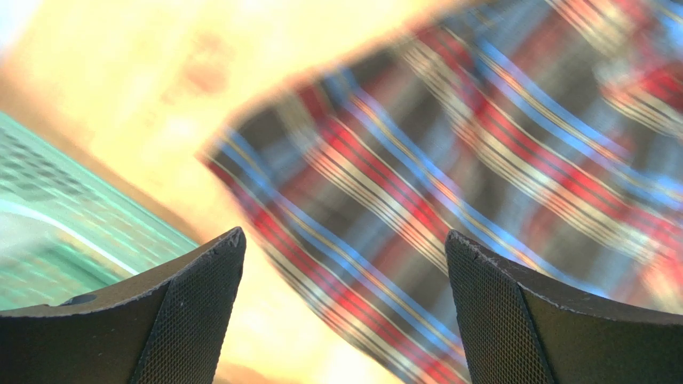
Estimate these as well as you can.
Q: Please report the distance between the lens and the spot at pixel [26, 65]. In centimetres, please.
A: 30.4cm
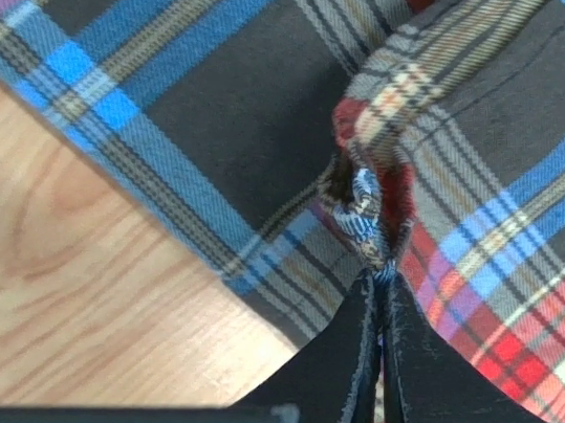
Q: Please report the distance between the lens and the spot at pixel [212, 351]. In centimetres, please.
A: 18.6cm
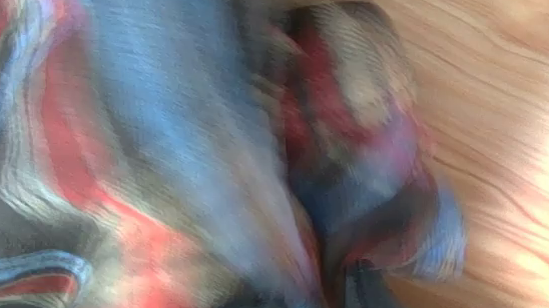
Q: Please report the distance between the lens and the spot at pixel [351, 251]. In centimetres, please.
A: 14.5cm
